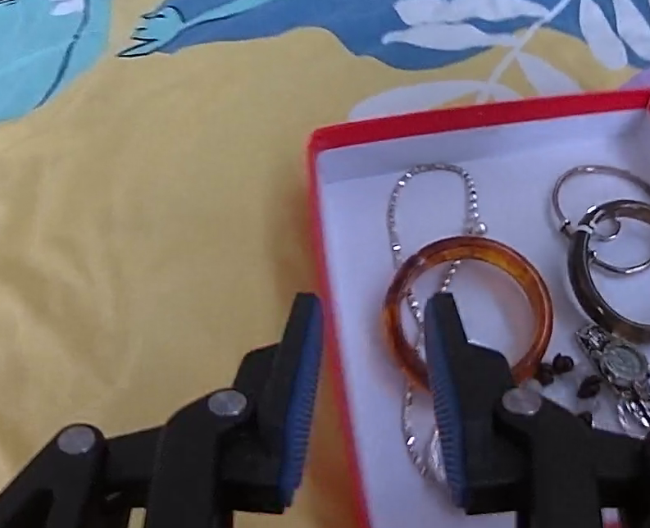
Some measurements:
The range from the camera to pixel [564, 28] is 31.2 centimeters.
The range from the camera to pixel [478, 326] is 21.9 centimeters.
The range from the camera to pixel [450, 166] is 26.4 centimeters.
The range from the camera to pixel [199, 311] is 24.0 centimeters.
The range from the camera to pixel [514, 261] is 22.0 centimeters.
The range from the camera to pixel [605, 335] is 20.2 centimeters.
